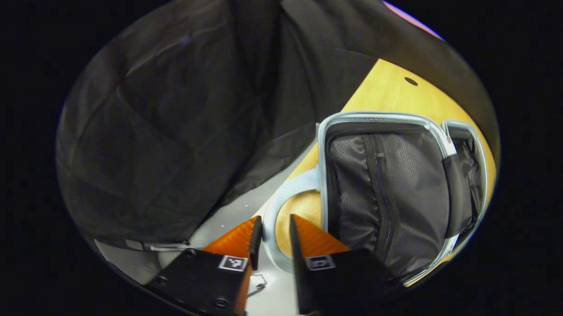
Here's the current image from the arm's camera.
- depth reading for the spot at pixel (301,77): 0.62 metres
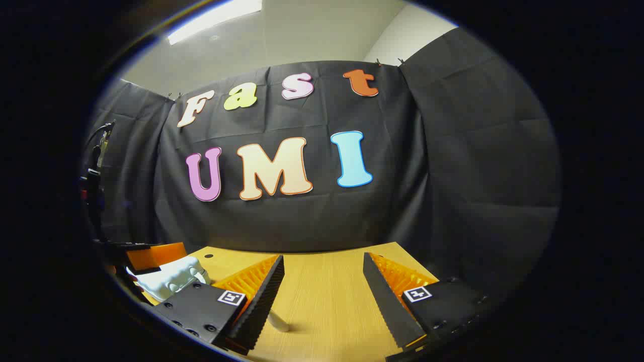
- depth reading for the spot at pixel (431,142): 0.71 metres
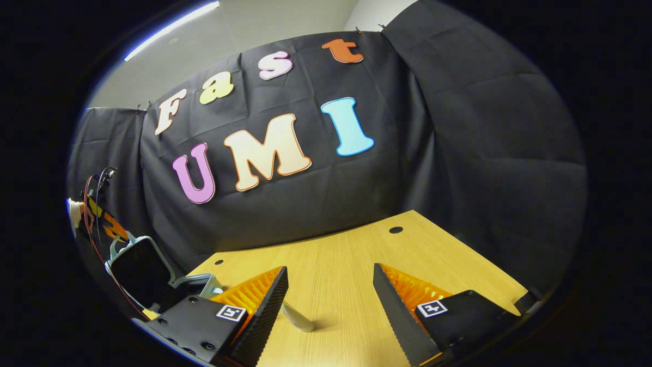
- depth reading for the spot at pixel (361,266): 0.47 metres
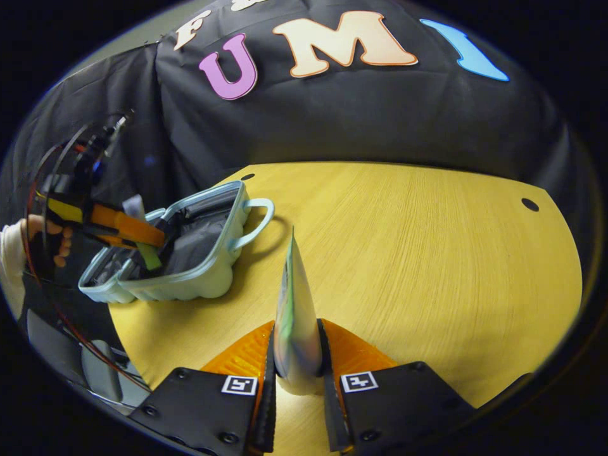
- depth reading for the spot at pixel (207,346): 0.21 metres
